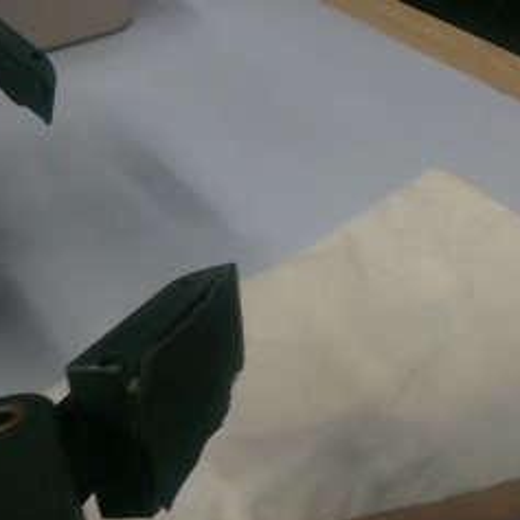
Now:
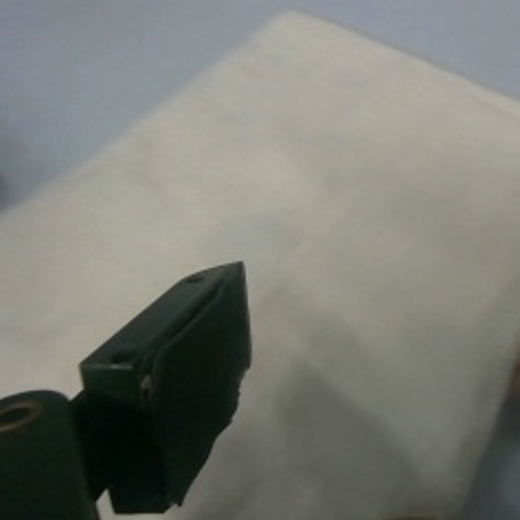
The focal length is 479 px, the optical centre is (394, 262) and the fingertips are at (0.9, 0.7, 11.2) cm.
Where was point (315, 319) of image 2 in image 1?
[466, 368]
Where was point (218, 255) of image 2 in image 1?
[401, 322]
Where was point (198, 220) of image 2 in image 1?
[388, 296]
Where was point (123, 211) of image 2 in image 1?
[341, 283]
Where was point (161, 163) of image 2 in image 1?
[362, 255]
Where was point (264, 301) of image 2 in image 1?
[432, 353]
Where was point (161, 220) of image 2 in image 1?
[365, 293]
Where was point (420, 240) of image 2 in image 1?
out of view
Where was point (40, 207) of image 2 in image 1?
[288, 272]
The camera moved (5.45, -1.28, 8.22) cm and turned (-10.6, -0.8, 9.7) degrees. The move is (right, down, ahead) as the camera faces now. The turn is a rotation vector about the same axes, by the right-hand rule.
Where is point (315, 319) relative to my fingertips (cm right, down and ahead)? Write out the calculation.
Same point in image 1: (466, 368)
Lens distortion: small
With the camera's turn undone = (466, 368) rotated by (10.6, 0.8, -9.7) degrees = (480, 264)
Parallax in x = 480 - 315 = 165 px
Pixels from centre = 480 - 394 = 86 px
Depth = (focal length * move right - pixels from centre * move ahead) / parallax = (479 * 5.45 - 86 * 8.22) / 165 = (2610.55 - 706.92) / 165 = 1903.63 / 165 = 11.5 cm
Right of the camera = (x - centre x) * depth / focal length = (315 - 394) * 11.5 / 479 = -1.9 cm
Down from the camera = (y - centre y) * depth / focal length = (319 - 262) * 11.5 / 479 = 1.4 cm
Offset = (right, down, depth) - fingertips = (-1.9, 1.4, 11.5) - (0.9, 0.7, 11.2) = (-2.8, 0.7, 0.3) cm
Is that point where the fingertips would close? maybe
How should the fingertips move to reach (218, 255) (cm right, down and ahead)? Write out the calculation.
Same point in image 1: (401, 322)
Lens distortion: small
With the camera's turn undone = (401, 322) rotated by (10.6, 0.8, -9.7) degrees = (410, 231)
Parallax in x = 410 - 218 = 192 px
Pixels from centre = 410 - 394 = 16 px
Depth = (focal length * move right - pixels from centre * move ahead) / parallax = (479 * 5.45 - 16 * 8.22) / 192 = (2610.55 - 131.52) / 192 = 2479.03 / 192 = 12.9 cm
Right of the camera = (x - centre x) * depth / focal length = (218 - 394) * 12.9 / 479 = -4.7 cm
Down from the camera = (y - centre y) * depth / focal length = (255 - 262) * 12.9 / 479 = -0.2 cm
Offset = (right, down, depth) - fingertips = (-4.7, -0.2, 12.9) - (0.9, 0.7, 11.2) = (-5.6, -0.9, 1.7) cm
Is that point where the fingertips would close? no
